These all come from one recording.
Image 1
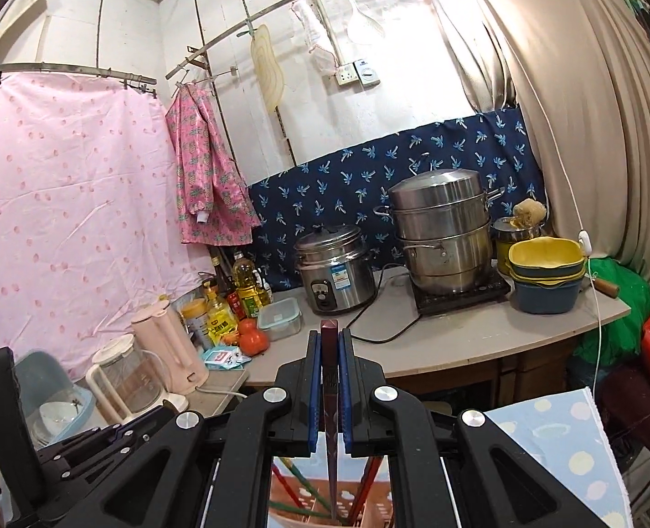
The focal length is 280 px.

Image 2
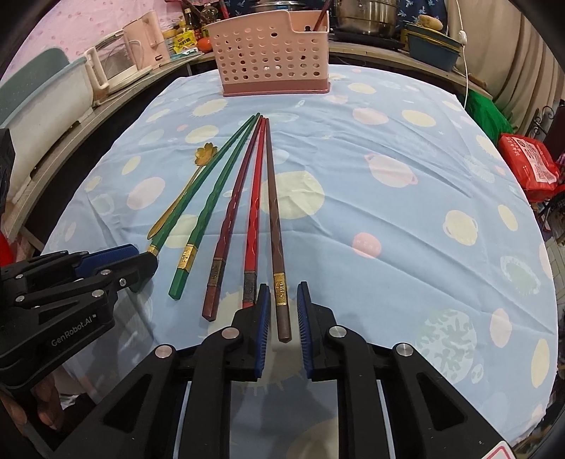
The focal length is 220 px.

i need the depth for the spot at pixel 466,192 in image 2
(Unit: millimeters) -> 154
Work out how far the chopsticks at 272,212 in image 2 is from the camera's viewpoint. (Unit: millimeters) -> 157
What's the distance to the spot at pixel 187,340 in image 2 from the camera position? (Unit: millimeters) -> 114
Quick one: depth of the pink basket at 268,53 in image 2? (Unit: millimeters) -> 239
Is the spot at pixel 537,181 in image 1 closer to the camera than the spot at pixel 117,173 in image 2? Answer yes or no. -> No.
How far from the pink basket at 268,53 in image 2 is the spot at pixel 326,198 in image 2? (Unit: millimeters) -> 261
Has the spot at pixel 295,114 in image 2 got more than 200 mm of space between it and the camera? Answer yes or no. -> Yes.
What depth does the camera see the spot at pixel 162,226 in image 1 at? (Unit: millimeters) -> 997
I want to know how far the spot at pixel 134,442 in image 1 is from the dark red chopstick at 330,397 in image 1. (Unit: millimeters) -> 139
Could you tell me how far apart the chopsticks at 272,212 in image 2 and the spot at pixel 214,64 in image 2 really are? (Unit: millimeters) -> 809
